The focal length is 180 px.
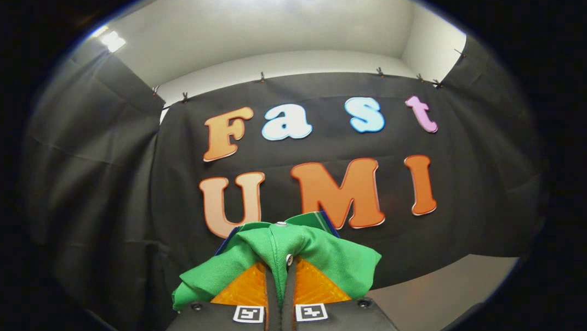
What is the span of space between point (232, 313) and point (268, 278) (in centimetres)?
4.5

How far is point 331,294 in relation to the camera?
7.0cm

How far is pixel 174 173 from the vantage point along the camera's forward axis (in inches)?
13.20

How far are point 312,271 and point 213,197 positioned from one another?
262 millimetres

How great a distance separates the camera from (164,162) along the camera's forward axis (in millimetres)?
344

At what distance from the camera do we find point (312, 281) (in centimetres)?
8.5

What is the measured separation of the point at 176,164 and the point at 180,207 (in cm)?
11.2

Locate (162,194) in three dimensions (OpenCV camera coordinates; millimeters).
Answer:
(-292, 65, 320)

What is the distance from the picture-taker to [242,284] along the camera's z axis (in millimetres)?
80

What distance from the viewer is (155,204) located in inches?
12.20

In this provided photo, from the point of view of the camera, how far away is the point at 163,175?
1.092 ft

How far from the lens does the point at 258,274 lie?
0.095 metres

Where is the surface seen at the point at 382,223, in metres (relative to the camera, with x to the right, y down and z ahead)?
(0.142, 0.099, 0.246)

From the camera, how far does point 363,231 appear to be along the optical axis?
0.244 metres

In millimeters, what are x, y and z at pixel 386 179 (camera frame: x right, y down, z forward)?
(154, 22, 268)

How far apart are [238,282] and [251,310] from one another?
35 mm
